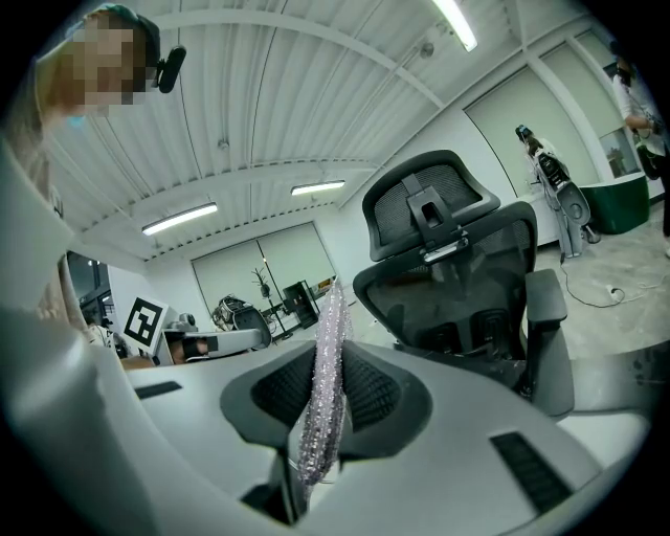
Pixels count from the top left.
hey which is further back, the surface at (216, 319) or the surface at (193, 227)
A: the surface at (216, 319)
B: the surface at (193, 227)
B: the surface at (193, 227)
Work out how much farther the surface at (358, 332) lies from the camera than the surface at (420, 287) does.
A: 6.2 feet
B: 4.1 feet
A: 6.2 feet
How far away does the surface at (201, 283) sit from the point where this was shot?
A: 5.6 feet
B: 10.2 feet
B: 10.2 feet
What's the distance to the surface at (263, 287) from the camera position?
A: 38.6 feet
B: 21.0 feet
C: 11.4 feet
C: 11.4 feet
At what distance from the camera does the surface at (210, 238) appear?
A: 23.1 feet
B: 5.0 feet
C: 10.8 feet
C: 10.8 feet
how far is it the surface at (358, 332) to the surface at (420, 287)
A: 3.4 feet
B: 1.7 feet
C: 7.0 feet
D: 14.4 feet
C: 7.0 feet
Between the surface at (201, 283) and the surface at (216, 319), what's the distance?
A: 8.0 feet
B: 5.0 feet
A: 8.0 feet
